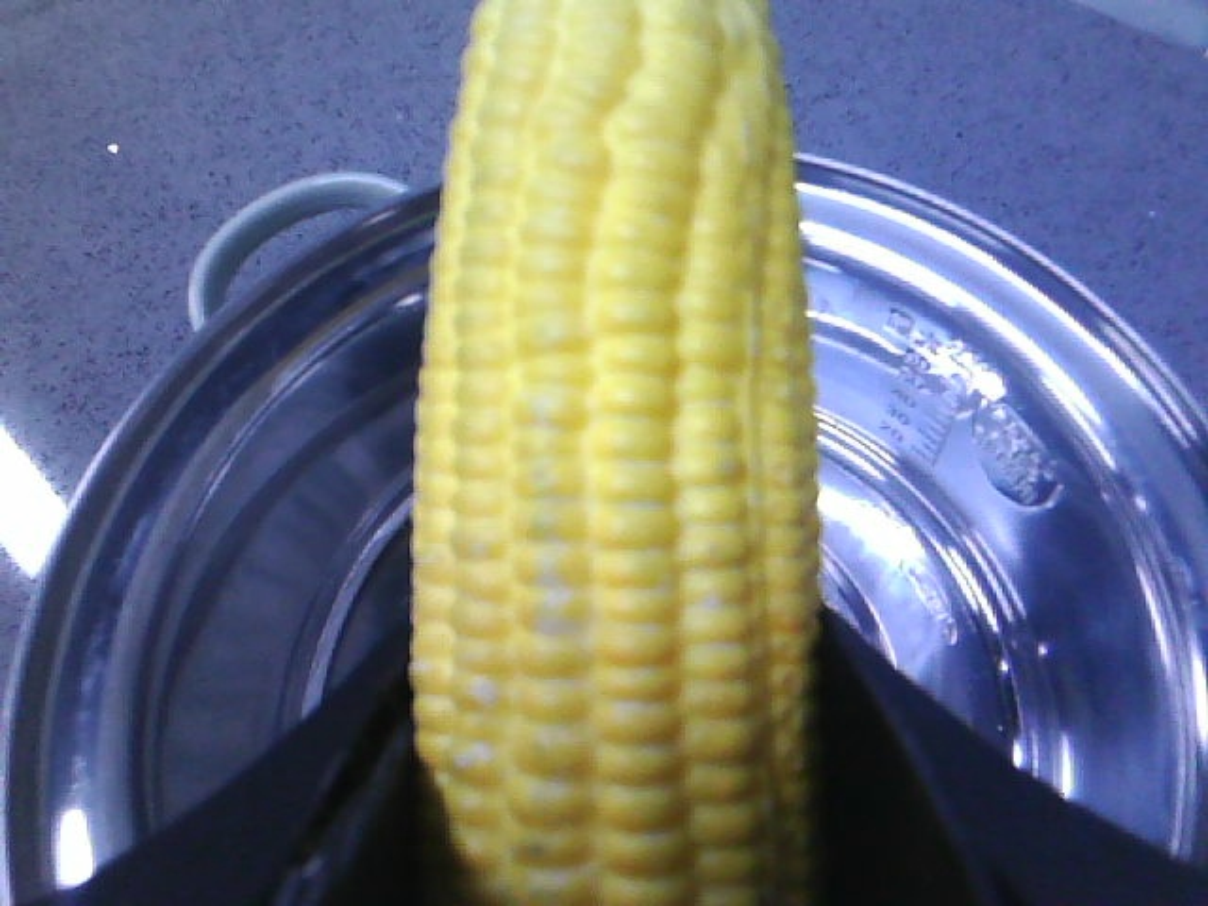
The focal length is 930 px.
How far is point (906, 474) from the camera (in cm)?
24.3
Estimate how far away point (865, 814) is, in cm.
7.1
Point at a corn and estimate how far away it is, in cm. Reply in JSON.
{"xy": [614, 618], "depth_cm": 8.2}
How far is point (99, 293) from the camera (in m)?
0.400
